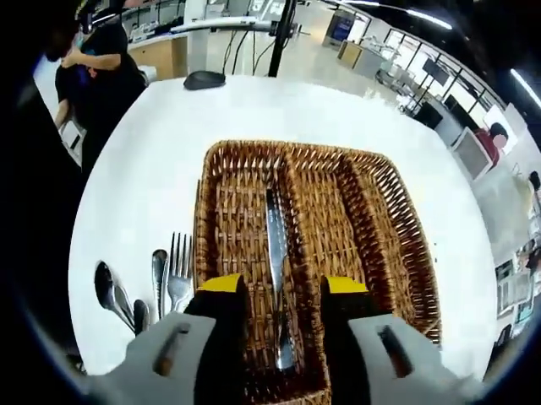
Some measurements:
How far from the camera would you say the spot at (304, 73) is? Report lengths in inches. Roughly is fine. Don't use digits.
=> one hundred two inches
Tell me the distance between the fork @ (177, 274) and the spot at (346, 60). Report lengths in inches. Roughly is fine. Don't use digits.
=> two hundred eighteen inches
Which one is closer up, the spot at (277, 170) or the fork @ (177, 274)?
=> the fork @ (177, 274)
